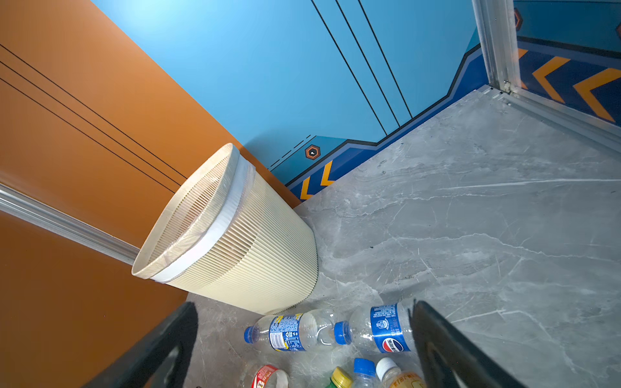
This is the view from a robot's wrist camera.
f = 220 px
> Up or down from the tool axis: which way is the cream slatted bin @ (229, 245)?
To aim directly at the cream slatted bin @ (229, 245), the end effector must shift, in its own frame, down.
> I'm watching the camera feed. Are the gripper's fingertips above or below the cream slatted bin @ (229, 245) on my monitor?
In the image, the gripper's fingertips are below the cream slatted bin @ (229, 245).
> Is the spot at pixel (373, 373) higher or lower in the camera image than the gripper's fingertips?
In the camera image, the spot at pixel (373, 373) appears lower than the gripper's fingertips.
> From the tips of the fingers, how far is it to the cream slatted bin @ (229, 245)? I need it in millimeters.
The distance from the fingertips to the cream slatted bin @ (229, 245) is 284 mm.
